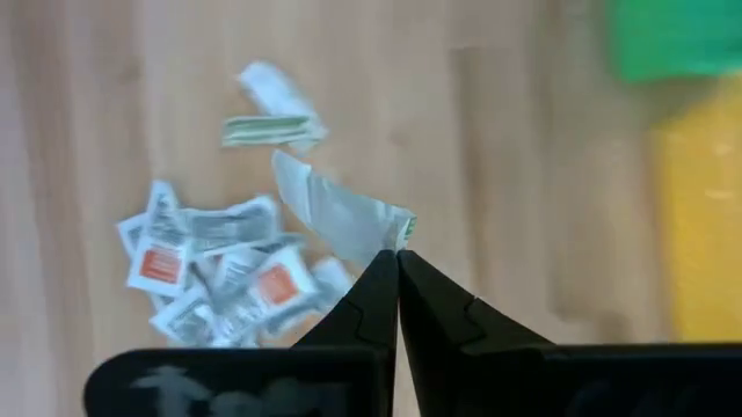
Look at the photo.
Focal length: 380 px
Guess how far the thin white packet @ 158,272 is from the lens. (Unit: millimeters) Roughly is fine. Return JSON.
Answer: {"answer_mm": 210}
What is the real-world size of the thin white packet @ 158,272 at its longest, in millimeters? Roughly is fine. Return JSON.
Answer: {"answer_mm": 51}
